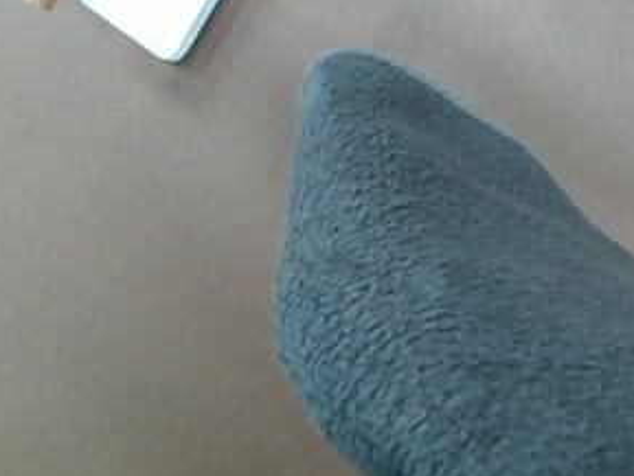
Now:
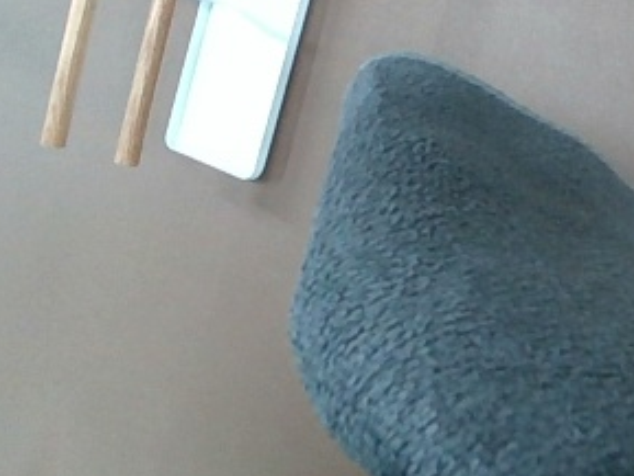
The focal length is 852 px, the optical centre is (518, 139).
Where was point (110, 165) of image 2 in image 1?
[17, 1]
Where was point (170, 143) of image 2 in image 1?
out of view
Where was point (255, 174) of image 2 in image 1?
[175, 57]
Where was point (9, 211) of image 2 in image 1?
out of view
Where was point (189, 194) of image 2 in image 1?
[94, 57]
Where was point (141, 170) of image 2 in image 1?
[49, 15]
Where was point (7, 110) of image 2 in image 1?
out of view
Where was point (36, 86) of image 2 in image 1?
out of view
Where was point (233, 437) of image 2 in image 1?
[78, 328]
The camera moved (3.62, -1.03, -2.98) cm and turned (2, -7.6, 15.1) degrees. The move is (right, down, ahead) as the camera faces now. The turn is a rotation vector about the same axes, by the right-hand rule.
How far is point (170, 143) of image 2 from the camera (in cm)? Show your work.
Match in image 1: out of view, so can't triangulate
Depth ≈ 66.0 cm
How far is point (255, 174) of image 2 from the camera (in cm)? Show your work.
Match in image 1: (175, 57)
Lens distortion: small
Without the rotation = (175, 57) rotated by (-2, 7.6, -15.1) degrees = (294, 163)
Disparity in x = 294 - 255 = 39 px
Pixels from centre = 294 - 518 = -224 px
Depth = (focal length * move right - pixels from centre * move ahead) / disparity = (852 * 3.62 - (-224) * (-2.98)) / 39 = (3084.24 - 667.52) / 39 = 2416.72 / 39 = 62.0 cm
